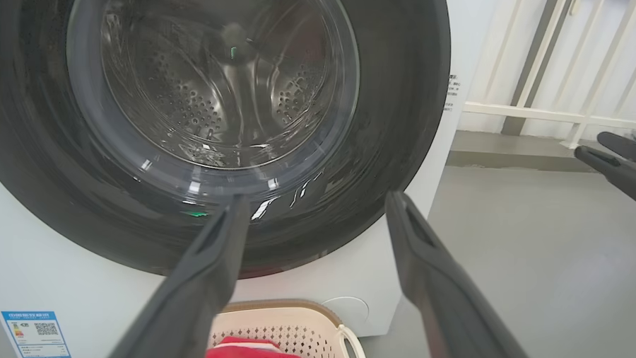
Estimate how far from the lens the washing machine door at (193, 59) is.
39.0 cm
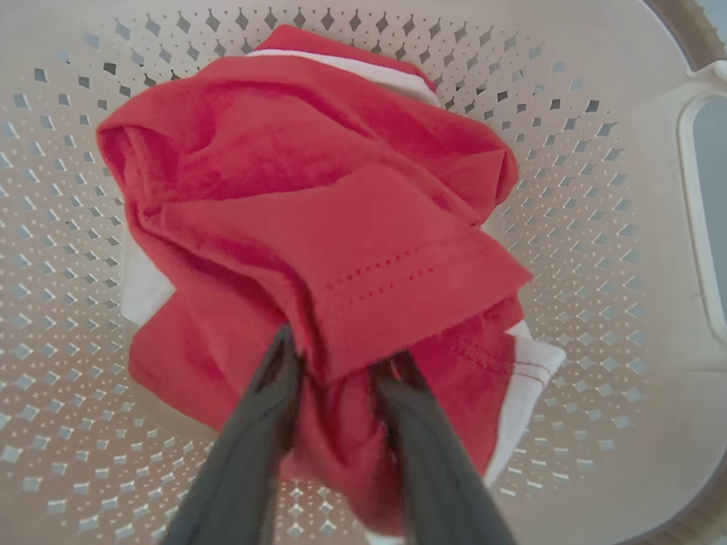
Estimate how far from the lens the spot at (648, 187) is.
14.8 cm
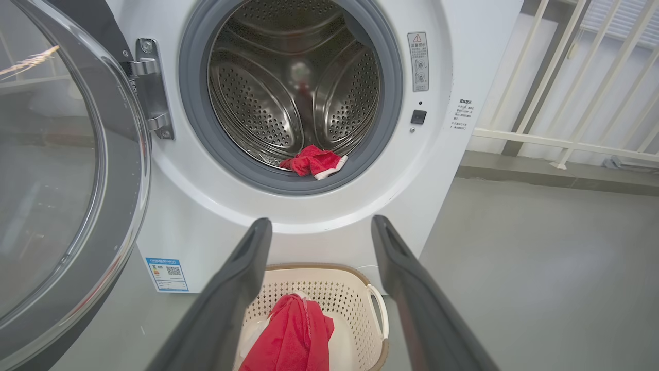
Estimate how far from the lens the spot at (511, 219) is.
99.6 cm
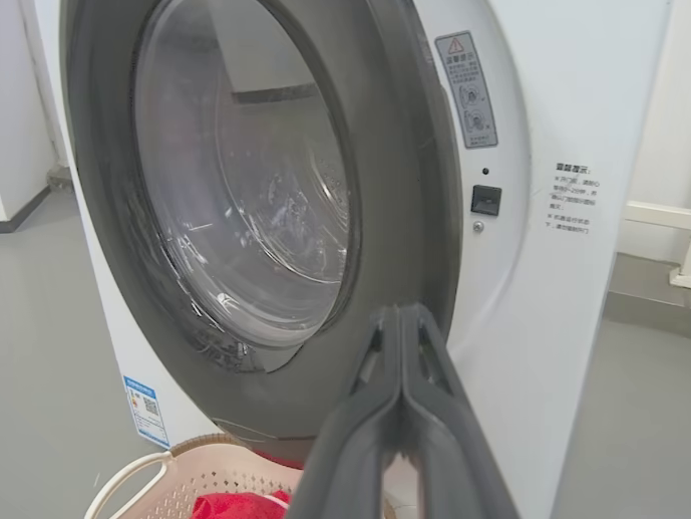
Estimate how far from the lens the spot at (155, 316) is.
55.5 cm
